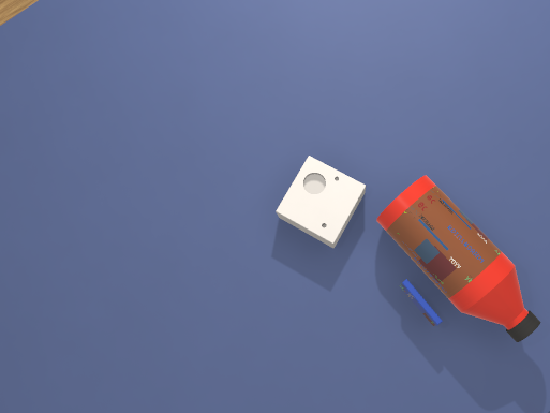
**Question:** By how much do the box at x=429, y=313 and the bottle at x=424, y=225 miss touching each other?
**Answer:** 17 millimeters

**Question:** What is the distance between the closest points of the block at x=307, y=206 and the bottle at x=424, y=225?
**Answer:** 27 millimeters

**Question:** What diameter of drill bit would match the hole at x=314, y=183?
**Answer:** 24 millimeters

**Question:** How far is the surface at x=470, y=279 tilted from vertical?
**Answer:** 67 deg

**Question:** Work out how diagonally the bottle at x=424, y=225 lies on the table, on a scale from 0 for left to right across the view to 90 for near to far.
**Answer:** 50 deg

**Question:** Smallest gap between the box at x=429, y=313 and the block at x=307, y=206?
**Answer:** 78 millimeters

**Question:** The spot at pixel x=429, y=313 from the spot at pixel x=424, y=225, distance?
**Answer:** 88 millimeters

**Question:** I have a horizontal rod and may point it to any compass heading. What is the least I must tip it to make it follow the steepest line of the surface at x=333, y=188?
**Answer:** 0 deg

